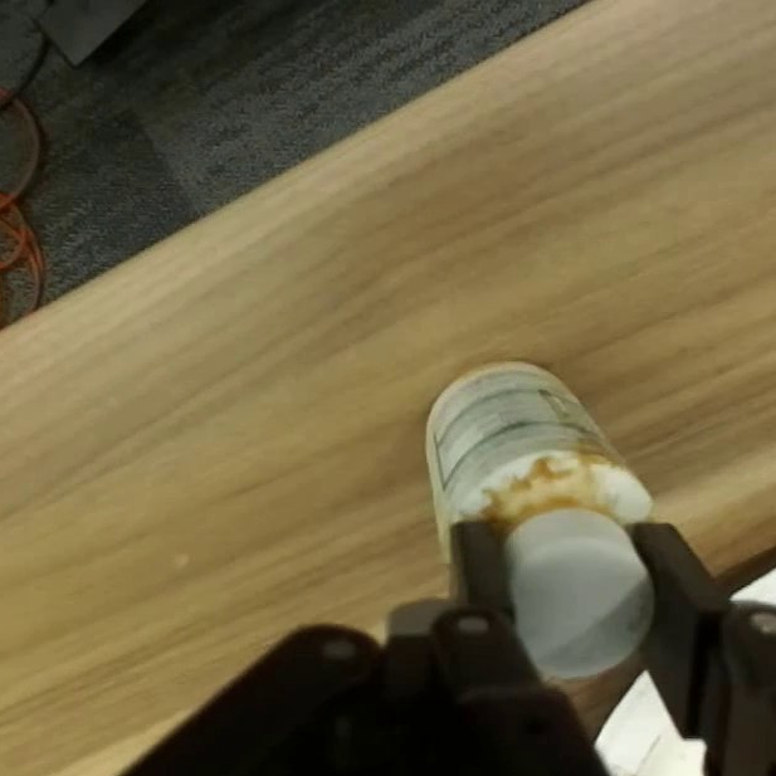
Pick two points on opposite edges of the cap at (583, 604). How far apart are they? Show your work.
Real size ≈ 2.8 cm
Edges: (565, 509), (596, 672)
Apparent size = √((596 − 565)² + (672 − 509)²) = 166 px
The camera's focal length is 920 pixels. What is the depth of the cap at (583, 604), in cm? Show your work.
Distance from the camera = focal length × real size ÷ apparent size = 920 × 2.8 ÷ 166 = 15.5 cm
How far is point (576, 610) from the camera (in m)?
0.152
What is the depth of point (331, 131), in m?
1.239
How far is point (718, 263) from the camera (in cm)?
22.9
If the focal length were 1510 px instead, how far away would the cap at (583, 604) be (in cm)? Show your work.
Distance from the camera = focal length × real size ÷ apparent size = 1510 × 2.8 ÷ 166 = 25.5 cm
